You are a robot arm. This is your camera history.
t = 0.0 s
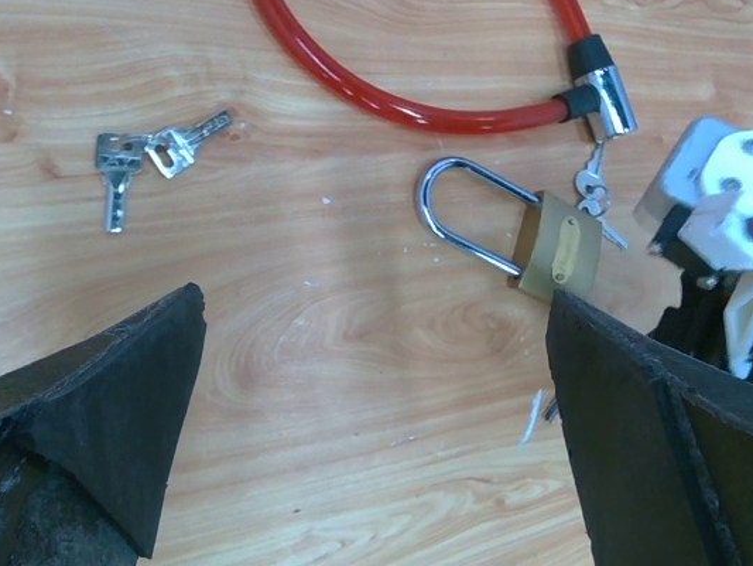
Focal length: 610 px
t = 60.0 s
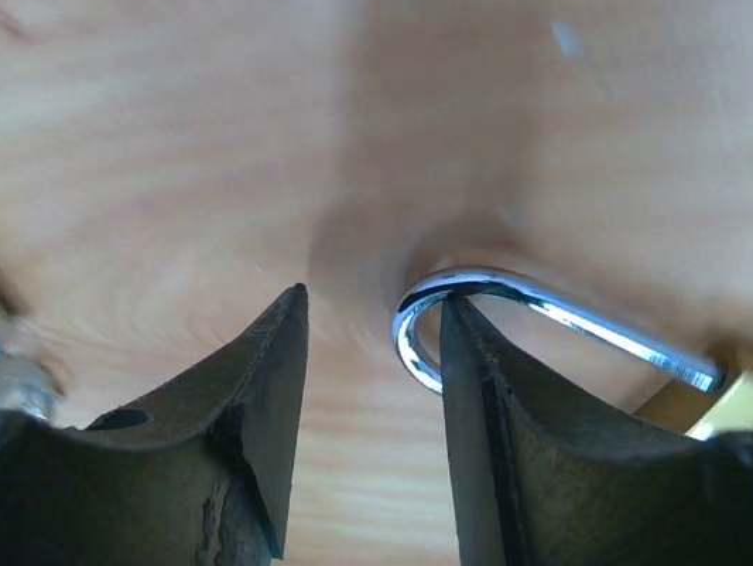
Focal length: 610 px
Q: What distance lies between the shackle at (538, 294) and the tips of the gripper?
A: 3.9cm
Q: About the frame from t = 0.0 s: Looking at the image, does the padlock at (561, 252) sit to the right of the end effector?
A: yep
